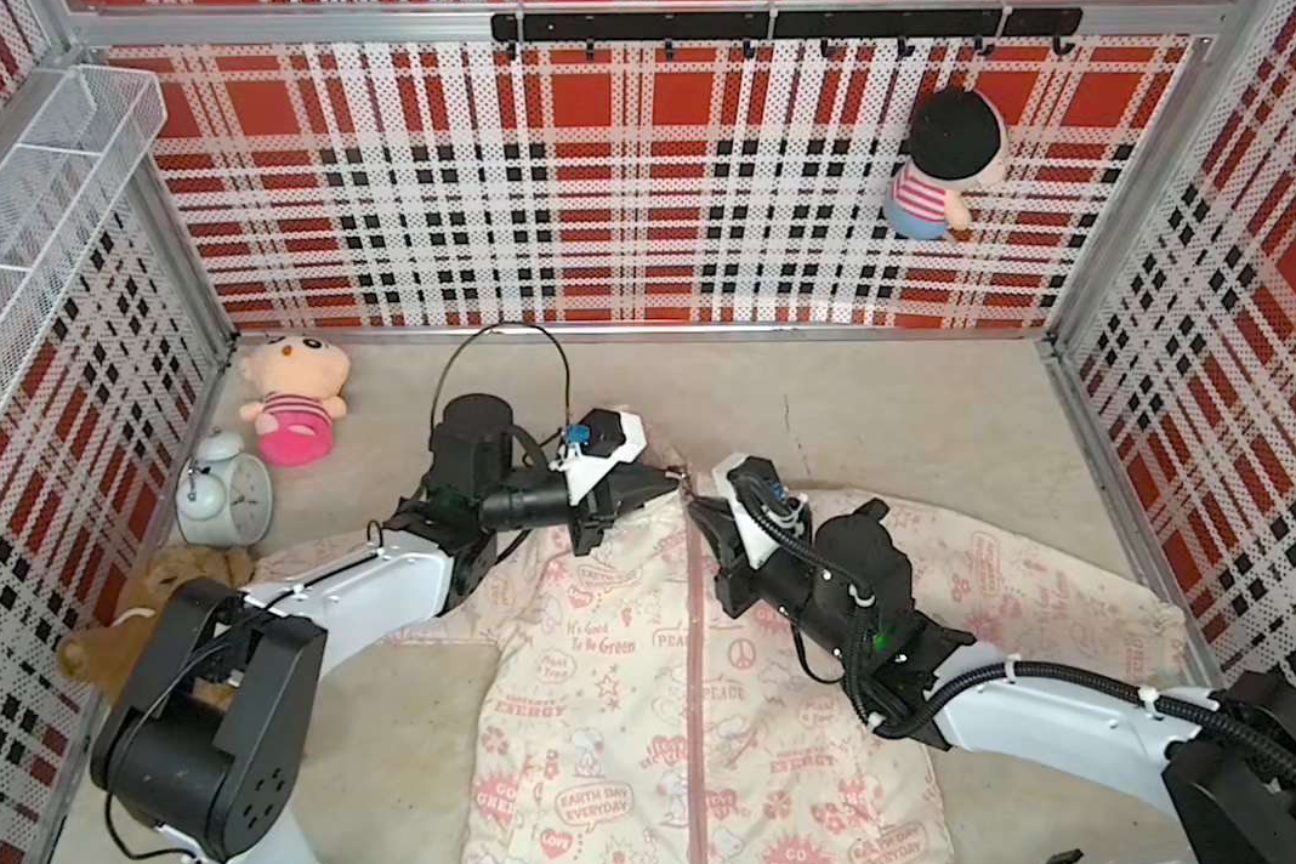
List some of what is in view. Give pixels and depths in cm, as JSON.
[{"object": "black-haired hanging doll", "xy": [958, 135], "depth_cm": 93.9}, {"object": "pink pig plush doll", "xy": [299, 384], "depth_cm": 110.3}, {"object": "black hook rail", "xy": [587, 26], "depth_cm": 89.5}]
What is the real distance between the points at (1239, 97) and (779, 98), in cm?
47.7
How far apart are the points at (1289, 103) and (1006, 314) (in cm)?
43.4
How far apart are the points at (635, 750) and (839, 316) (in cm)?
69.2
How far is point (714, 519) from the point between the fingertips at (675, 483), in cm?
5.1
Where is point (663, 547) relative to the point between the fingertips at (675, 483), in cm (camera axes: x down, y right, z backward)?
6.8, -0.7, -6.3
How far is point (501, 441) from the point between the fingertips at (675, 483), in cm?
18.4
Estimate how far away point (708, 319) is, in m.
1.29
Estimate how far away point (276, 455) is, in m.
1.06
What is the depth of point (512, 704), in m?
0.89
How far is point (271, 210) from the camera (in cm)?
112.2
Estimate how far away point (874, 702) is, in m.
0.65
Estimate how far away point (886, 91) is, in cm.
101.2
